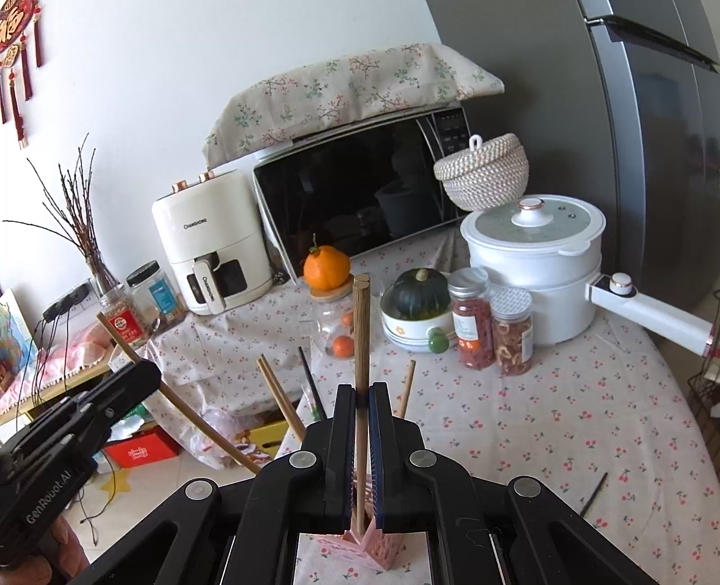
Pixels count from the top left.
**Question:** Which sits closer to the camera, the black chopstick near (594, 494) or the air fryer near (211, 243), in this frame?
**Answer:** The black chopstick

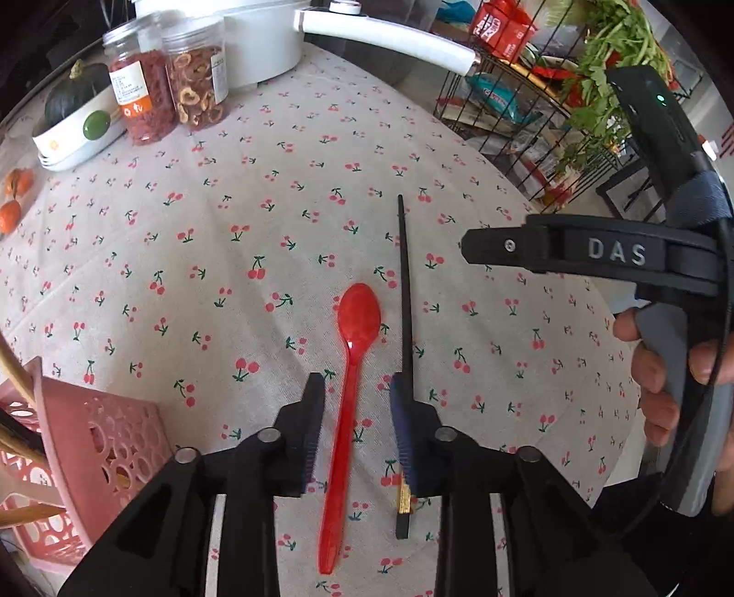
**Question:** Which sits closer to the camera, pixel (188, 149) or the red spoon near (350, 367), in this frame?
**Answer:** The red spoon near (350, 367)

